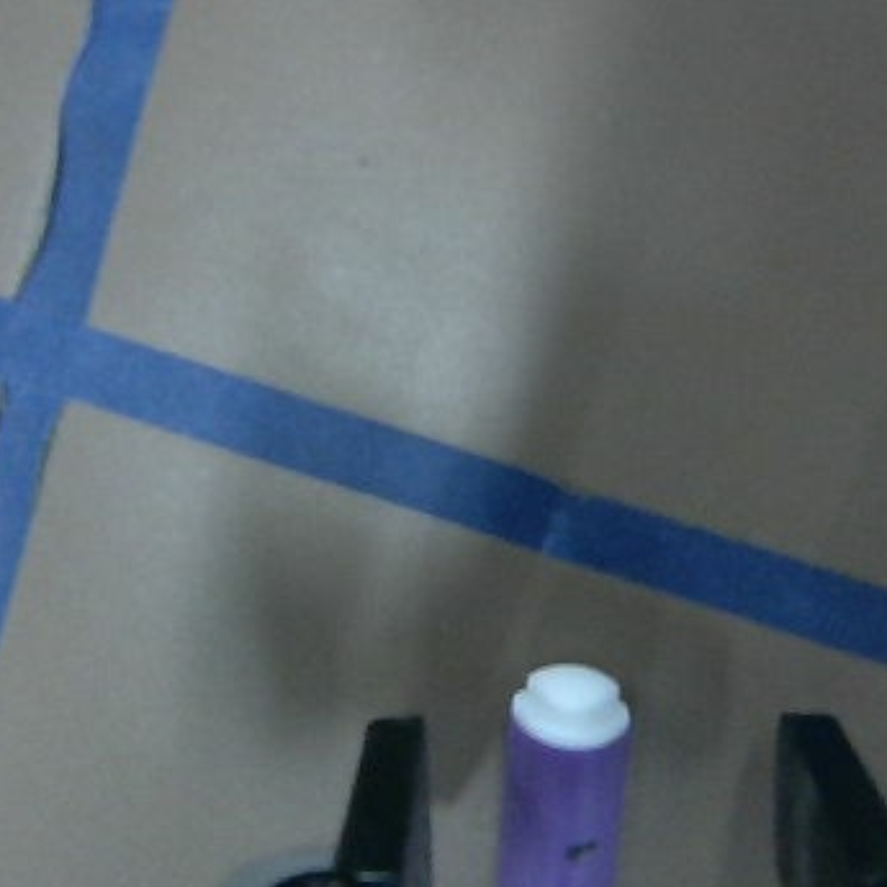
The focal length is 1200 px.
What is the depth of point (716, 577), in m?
0.168
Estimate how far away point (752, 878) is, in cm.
17.8
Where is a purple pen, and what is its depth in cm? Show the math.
Pixel: (572, 726)
Edges: (501, 813), (617, 822)
Apparent size = sqrt((617 - 501)^2 + (822 - 813)^2) = 116 px
Physical size: about 1.6 cm
Depth = focal length * physical size / apparent size = 1200 * 1.6 / 116 = 16.6 cm
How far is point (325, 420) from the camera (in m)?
0.165
